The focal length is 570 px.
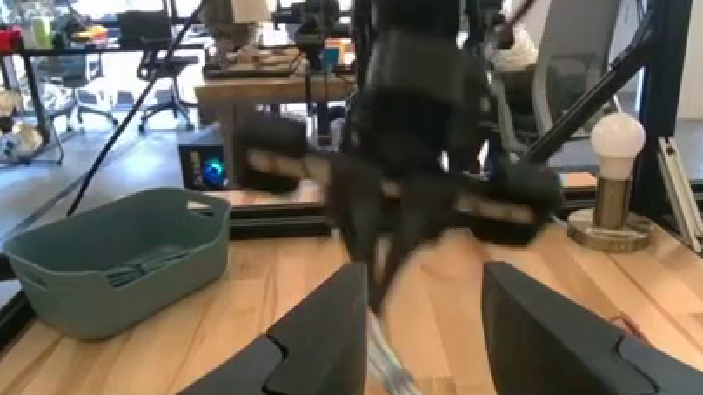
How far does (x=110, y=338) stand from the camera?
54.5cm

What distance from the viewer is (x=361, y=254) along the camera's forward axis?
0.311 m

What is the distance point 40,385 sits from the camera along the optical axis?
484 millimetres

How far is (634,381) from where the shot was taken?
6.1 cm

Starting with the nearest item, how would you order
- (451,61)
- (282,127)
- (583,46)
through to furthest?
(451,61) < (282,127) < (583,46)

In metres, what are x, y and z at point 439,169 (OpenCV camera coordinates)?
(0.051, -0.016, 0.323)

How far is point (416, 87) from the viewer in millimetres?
295

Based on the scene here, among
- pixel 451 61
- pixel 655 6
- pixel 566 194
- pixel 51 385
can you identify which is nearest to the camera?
pixel 451 61

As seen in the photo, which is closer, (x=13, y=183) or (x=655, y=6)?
(x=655, y=6)

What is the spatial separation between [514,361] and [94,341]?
1.767 ft

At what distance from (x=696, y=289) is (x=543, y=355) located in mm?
597

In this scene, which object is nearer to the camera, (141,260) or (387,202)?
(387,202)

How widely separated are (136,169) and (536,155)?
10.761 feet

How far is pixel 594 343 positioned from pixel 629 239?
652mm

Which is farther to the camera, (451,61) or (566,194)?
(566,194)

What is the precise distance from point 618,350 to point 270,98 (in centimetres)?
188.7

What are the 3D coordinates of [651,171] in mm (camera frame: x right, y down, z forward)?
(390, -34, 712)

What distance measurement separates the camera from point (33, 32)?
11.938ft

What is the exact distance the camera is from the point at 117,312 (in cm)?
53.3

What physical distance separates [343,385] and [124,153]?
4.187 metres

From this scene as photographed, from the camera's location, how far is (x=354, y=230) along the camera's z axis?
316mm

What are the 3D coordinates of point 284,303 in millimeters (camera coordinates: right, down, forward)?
(-68, 109, 586)

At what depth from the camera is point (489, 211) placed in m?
0.336
